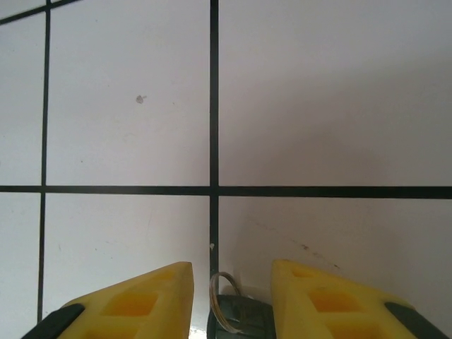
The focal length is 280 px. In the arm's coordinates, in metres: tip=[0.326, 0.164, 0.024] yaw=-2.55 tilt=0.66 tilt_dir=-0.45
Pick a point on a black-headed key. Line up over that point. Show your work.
Black-headed key: pixel (240, 321)
Spot straight below the gripper: (245, 265)
Offset right in the picture: about -0.002 m
Offset up in the picture: about -0.021 m
Picture right, in the arm's axes = (cos(yaw), sin(yaw)) = (cos(-2.55), sin(-2.55)) = (-0.830, -0.558)
Picture up, in the arm's axes = (-sin(yaw), cos(yaw)) = (0.558, -0.830)
Move = offset right * picture right + offset up * picture up = -0.002 * (-0.830, -0.558) + (-0.021) * (0.558, -0.830) = (-0.010, 0.019) m
New position = tip + move = (0.326, 0.164) + (-0.010, 0.019) = (0.316, 0.183) m
Length of the move = sqrt((-0.010)^2 + 0.019^2) = 0.021 m
Lined up to begin with (within 0.02 m)? 0.021 >= 0.02, so no
